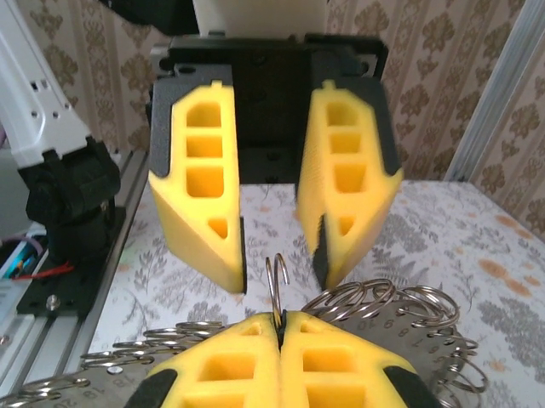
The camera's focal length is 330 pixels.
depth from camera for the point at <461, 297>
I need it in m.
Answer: Maybe 0.451 m.
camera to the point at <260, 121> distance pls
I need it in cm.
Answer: It's roughly 14.5 cm from the lens.
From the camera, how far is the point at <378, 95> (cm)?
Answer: It's about 11.6 cm away.
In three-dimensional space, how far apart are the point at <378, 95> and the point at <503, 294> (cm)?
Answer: Roughly 48.2 cm.
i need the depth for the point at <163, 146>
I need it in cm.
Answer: That's 10.0 cm.
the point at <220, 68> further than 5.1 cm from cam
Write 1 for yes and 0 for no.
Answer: 1
